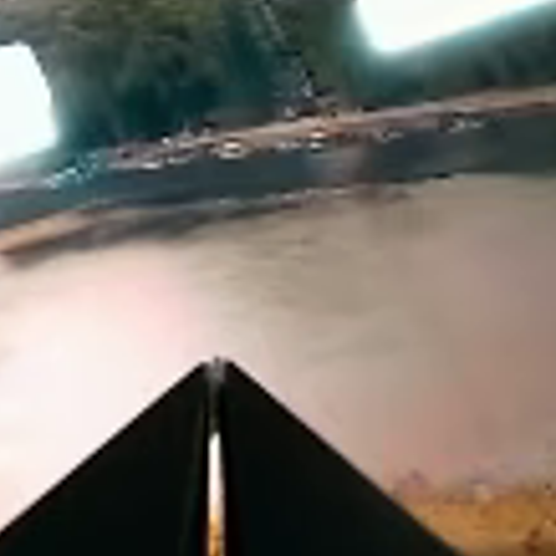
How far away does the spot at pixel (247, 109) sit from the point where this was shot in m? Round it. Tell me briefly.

I'd say 0.57 m.

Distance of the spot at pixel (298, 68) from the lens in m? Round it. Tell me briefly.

The camera is 0.59 m from the spot at pixel (298, 68).

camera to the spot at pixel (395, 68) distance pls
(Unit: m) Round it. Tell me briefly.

0.62 m or so.

